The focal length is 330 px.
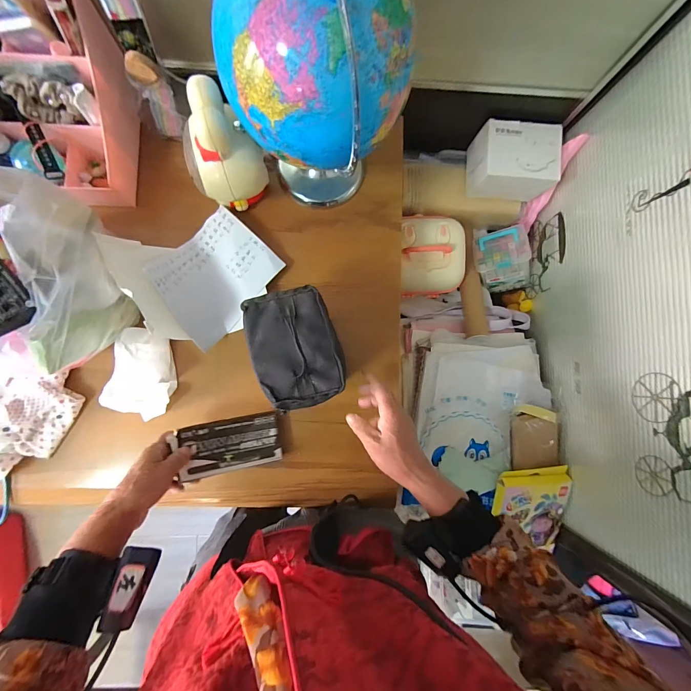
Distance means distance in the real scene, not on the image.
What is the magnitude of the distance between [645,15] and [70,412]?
102.5cm

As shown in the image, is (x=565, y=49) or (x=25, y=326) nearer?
(x=25, y=326)

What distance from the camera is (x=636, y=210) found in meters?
0.528

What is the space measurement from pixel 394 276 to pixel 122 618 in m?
0.548

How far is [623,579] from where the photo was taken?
0.540m

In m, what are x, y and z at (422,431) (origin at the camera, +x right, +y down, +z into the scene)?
(0.157, 0.175, 0.675)

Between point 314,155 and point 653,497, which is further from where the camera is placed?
point 653,497

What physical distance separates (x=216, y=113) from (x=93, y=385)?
46.2 cm

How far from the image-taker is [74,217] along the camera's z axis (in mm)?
412

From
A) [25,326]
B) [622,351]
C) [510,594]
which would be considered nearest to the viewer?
[510,594]

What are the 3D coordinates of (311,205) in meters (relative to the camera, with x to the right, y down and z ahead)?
(-0.063, -0.254, 0.600)

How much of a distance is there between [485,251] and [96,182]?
745mm

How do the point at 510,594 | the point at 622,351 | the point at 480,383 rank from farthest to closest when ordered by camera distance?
1. the point at 480,383
2. the point at 622,351
3. the point at 510,594

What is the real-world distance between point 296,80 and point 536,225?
684 millimetres

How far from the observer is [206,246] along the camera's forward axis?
1.812ft

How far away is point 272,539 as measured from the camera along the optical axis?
397mm

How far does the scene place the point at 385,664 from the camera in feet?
0.676

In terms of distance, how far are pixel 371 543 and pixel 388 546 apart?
0.080 ft

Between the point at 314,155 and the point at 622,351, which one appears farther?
the point at 622,351

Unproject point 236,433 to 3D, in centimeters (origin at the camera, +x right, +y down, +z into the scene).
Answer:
(-16.3, 13.1, 49.5)

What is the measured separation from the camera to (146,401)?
19.50 inches

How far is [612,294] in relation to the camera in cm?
57.9

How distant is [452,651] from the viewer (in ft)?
0.659
